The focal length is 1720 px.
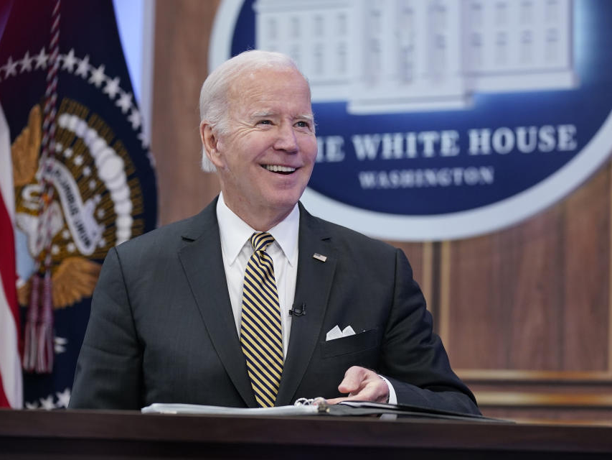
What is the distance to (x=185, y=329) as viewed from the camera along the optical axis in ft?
12.2

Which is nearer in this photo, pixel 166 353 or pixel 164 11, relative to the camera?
pixel 166 353

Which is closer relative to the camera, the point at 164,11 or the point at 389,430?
the point at 389,430

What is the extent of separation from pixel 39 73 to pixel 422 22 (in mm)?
1638

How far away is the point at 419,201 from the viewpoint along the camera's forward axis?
6.78 meters

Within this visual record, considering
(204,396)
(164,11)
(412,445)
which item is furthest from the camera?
(164,11)

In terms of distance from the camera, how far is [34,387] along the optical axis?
595 cm

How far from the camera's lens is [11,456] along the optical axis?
256 cm

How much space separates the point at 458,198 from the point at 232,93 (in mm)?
2844

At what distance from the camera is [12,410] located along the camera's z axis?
2.54 meters

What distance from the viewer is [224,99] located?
157 inches

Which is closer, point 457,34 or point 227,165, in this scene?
point 227,165

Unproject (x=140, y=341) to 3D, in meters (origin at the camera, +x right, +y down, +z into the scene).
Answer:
(-0.36, 0.24, 3.77)

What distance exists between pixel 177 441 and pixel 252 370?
3.70ft

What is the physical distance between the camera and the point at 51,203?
6066 mm

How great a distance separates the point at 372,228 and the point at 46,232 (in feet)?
4.57

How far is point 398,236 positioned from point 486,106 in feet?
2.00

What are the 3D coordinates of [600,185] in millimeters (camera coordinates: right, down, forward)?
(1097, -164, 6425)

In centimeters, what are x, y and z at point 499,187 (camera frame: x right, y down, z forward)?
(74, -16, 658)

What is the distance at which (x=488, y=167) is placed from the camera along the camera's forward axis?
21.8ft

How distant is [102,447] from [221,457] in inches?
7.1

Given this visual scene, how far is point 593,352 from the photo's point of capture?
6.41 m

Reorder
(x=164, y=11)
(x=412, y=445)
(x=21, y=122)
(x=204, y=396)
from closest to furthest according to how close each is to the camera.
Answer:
(x=412, y=445), (x=204, y=396), (x=21, y=122), (x=164, y=11)
